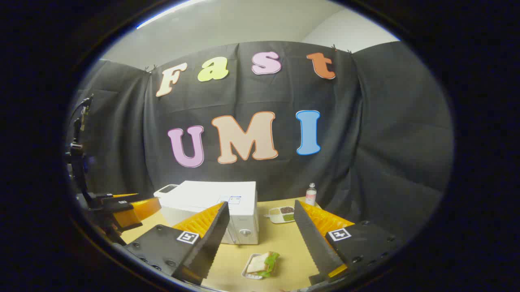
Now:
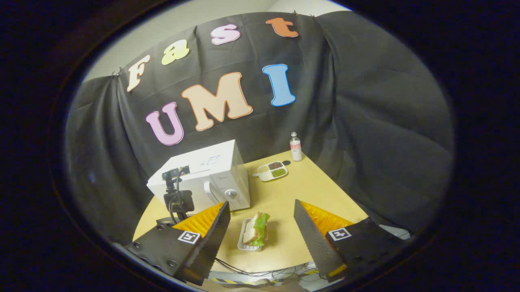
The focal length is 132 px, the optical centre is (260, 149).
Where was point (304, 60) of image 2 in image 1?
[336, 108]
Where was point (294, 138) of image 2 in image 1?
[311, 188]
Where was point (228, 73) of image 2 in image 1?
[262, 111]
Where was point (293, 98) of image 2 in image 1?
[318, 148]
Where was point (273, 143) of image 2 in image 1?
[289, 188]
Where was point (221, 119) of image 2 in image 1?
[245, 157]
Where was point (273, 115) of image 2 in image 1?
[295, 162]
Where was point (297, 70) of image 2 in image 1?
[328, 117]
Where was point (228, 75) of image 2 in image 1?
[262, 113]
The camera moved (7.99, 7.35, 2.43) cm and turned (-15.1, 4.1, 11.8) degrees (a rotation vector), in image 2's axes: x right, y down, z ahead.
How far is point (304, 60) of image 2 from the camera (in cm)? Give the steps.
Match in image 1: (336, 108)
Lens distortion: too large to triangulate
Depth by eye ≈ 62.5 cm
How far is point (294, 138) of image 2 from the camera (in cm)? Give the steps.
Match in image 1: (311, 188)
Lens distortion: too large to triangulate
Depth by eye ≈ 72.5 cm
